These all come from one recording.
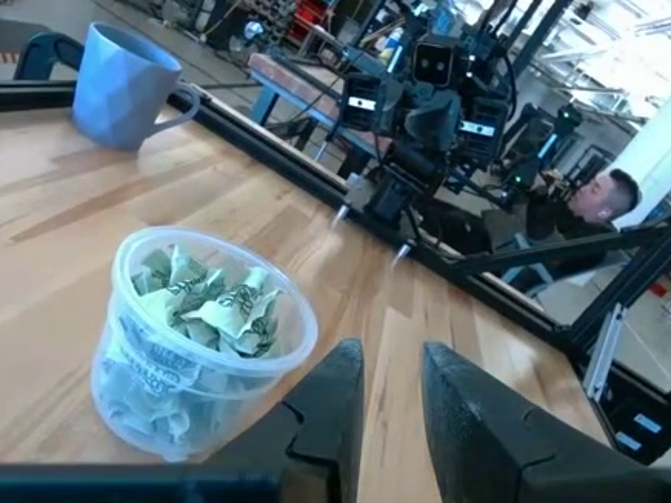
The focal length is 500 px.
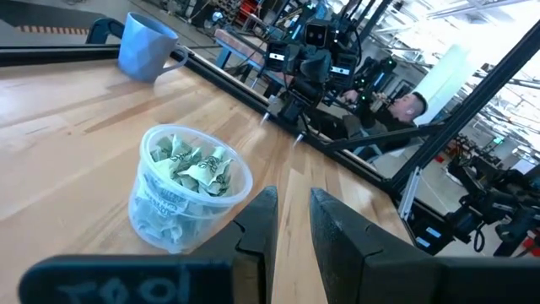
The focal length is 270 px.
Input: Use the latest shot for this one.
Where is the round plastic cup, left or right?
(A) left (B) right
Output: (A) left
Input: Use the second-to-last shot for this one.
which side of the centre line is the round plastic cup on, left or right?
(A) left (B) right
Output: (A) left
